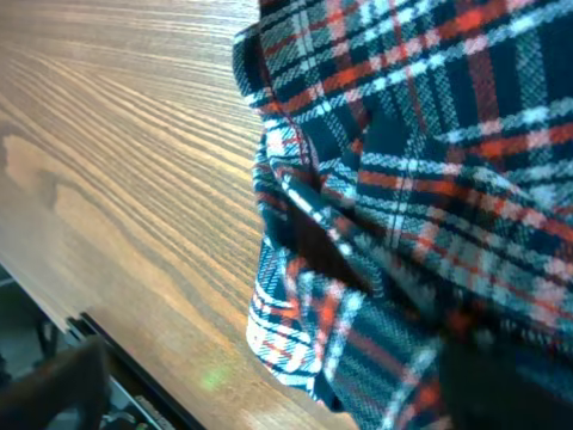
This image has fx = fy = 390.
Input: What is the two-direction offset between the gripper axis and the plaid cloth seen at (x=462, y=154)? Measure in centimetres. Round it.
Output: 5 cm right and 4 cm up
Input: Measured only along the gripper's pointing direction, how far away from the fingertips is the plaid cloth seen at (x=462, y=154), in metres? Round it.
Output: Around 0.04 m
